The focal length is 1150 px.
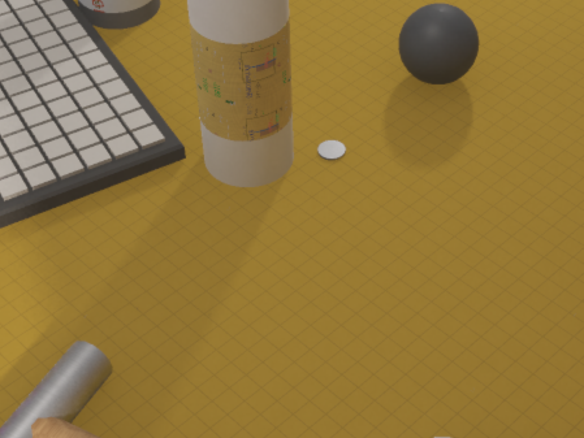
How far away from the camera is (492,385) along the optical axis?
2.081 feet

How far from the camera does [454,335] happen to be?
25.97 inches

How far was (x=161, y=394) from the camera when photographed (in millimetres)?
636

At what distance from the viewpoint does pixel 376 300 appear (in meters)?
0.680

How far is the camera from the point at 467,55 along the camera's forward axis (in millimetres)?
790

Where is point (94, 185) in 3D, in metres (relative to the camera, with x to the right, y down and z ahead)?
(-0.127, -0.022, 0.744)

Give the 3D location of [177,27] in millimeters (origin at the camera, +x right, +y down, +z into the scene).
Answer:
(-87, -145, 877)

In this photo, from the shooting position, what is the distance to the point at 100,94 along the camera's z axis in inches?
31.53

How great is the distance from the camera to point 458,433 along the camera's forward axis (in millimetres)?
612

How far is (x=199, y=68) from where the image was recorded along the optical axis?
700 mm

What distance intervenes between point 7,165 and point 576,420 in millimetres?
390

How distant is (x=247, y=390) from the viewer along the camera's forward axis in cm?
63.6

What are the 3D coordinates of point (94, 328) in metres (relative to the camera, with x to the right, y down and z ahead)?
(-0.115, 0.064, 0.671)
